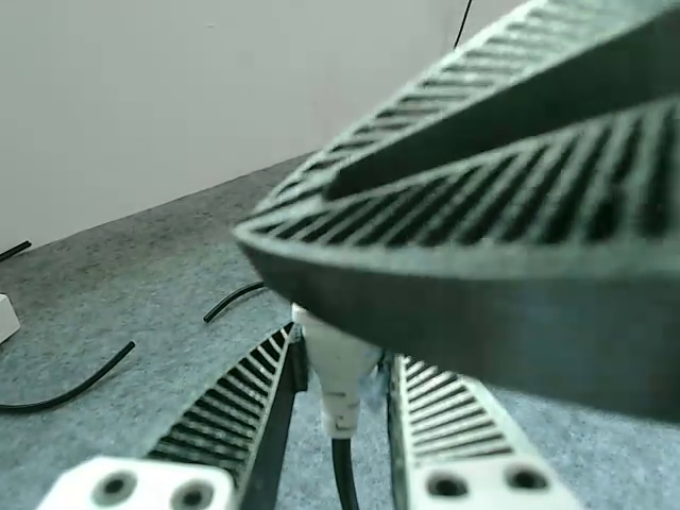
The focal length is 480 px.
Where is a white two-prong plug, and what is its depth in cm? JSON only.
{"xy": [337, 395], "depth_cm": 12.4}
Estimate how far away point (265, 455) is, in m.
0.090
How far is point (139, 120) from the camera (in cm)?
44.2
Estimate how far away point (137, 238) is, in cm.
43.4
